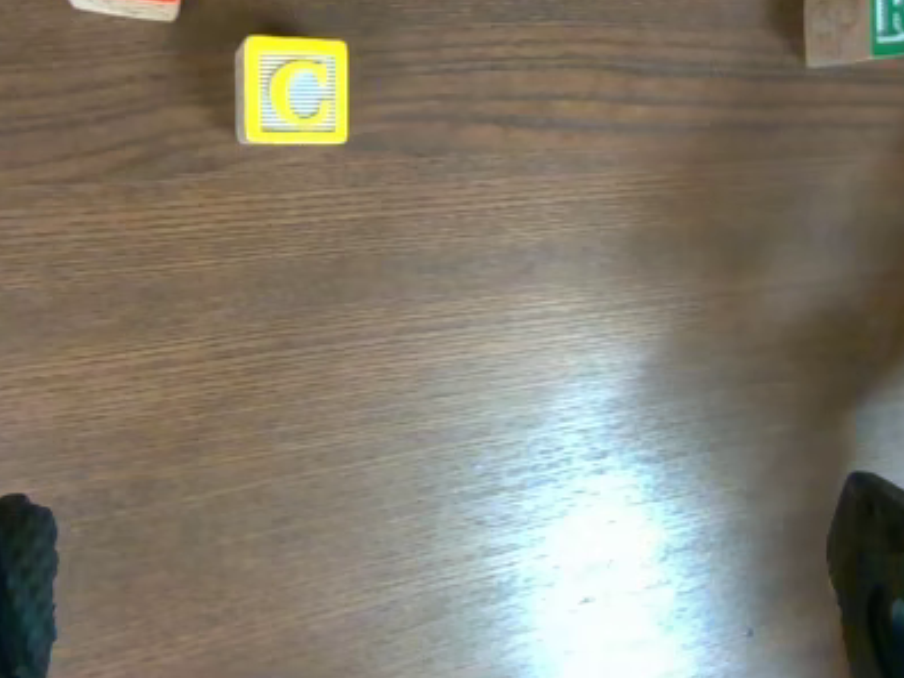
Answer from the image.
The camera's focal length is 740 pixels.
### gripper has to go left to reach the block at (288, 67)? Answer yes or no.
yes

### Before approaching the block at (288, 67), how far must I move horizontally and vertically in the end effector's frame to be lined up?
left 3.7 centimetres / up 3.1 centimetres

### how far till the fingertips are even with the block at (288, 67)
14.7 centimetres

